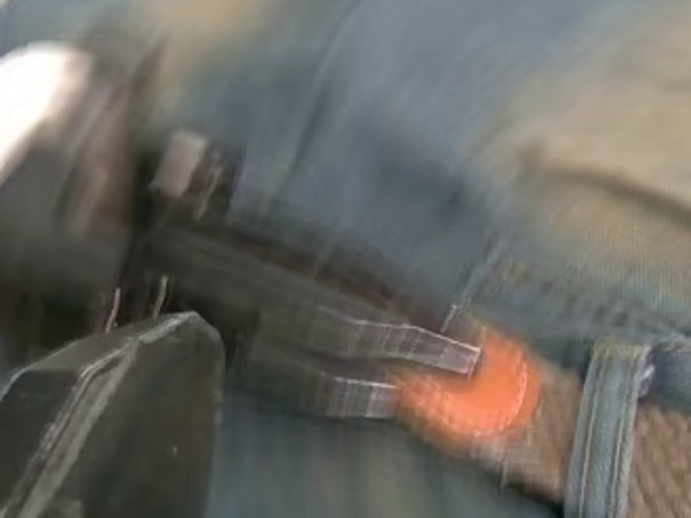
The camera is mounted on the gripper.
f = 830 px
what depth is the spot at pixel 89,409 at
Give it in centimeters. roughly 7.4 centimeters
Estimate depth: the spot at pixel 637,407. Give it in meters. roughly 0.189 meters
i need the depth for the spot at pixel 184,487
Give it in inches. roughly 3.5 inches
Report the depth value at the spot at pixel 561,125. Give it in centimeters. roughly 26.1 centimeters
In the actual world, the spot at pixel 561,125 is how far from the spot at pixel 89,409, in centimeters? roughly 21.6 centimeters
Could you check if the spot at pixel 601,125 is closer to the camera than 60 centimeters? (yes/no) yes
